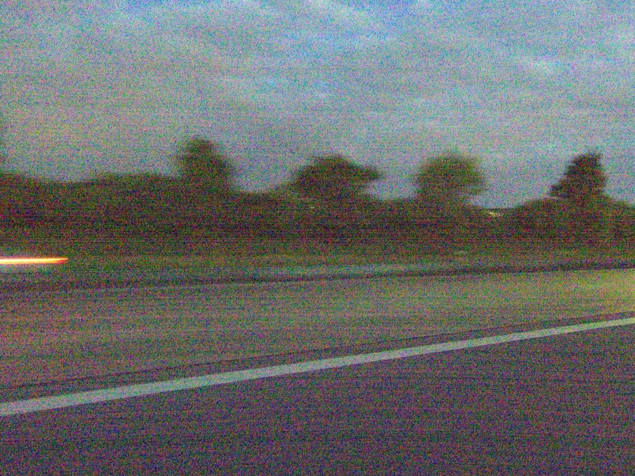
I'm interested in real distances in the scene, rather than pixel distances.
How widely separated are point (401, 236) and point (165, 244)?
16998 millimetres

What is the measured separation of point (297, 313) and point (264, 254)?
23620 mm

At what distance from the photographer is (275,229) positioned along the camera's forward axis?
30.5m

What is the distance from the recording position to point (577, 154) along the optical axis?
146ft

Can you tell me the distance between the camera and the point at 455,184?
128 ft

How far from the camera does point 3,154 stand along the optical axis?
2478 centimetres

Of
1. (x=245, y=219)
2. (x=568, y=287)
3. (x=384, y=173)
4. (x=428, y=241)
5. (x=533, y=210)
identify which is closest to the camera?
(x=568, y=287)

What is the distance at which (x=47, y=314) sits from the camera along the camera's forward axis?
4686 mm

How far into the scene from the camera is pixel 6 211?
25271 mm

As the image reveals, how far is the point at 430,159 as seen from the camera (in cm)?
3541

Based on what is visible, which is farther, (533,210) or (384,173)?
(533,210)

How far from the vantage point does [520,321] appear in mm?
7081

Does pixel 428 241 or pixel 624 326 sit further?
pixel 428 241

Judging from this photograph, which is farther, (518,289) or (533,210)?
(533,210)

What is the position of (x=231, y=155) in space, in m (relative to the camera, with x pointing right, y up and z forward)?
(-5.42, 5.07, 29.75)

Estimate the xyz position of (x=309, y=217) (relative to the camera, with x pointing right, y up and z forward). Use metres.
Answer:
(-0.52, 1.37, 31.60)

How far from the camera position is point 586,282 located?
321 inches

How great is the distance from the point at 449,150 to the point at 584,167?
1949 cm

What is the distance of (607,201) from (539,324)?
154ft

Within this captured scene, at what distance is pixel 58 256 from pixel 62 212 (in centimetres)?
1243

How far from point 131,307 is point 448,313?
4266 millimetres

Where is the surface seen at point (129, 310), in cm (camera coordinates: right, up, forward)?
(-194, -72, 495)

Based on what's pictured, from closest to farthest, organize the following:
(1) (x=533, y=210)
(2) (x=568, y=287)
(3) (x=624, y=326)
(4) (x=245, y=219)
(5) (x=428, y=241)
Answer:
(3) (x=624, y=326) → (2) (x=568, y=287) → (4) (x=245, y=219) → (5) (x=428, y=241) → (1) (x=533, y=210)
